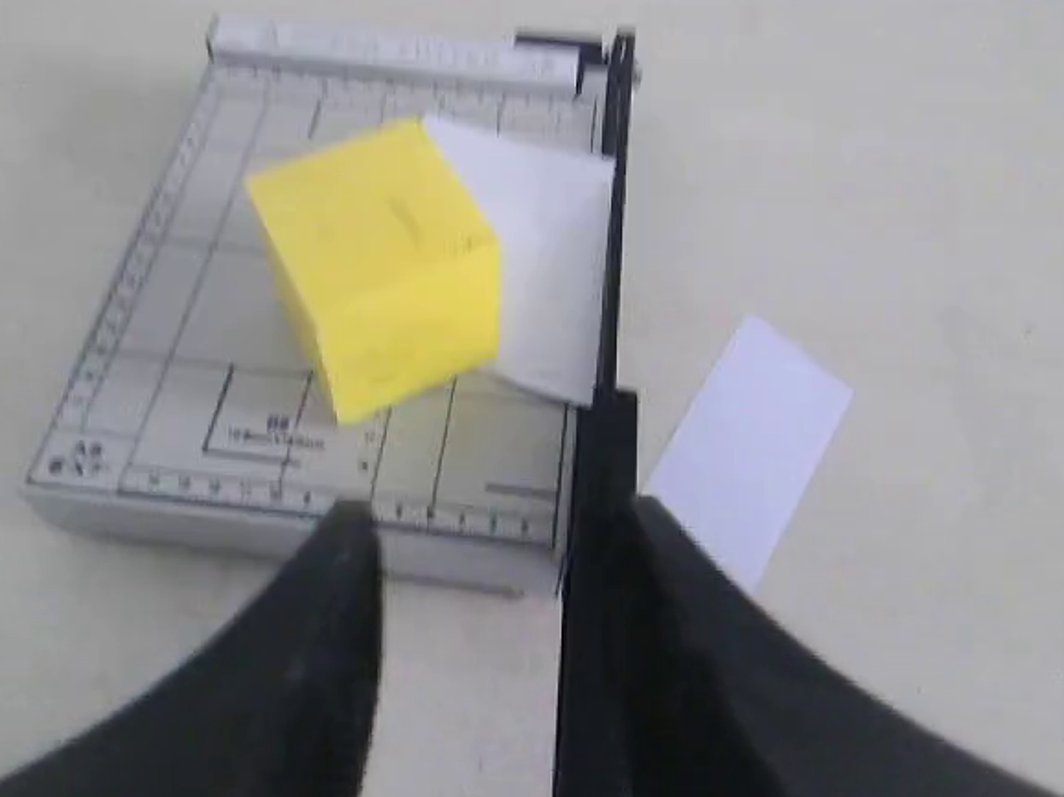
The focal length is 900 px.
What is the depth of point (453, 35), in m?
0.478
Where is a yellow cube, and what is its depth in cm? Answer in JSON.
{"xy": [381, 243], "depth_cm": 27.2}
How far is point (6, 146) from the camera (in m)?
0.433
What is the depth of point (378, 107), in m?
0.394
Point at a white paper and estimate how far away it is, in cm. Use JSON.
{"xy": [742, 459], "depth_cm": 34.4}
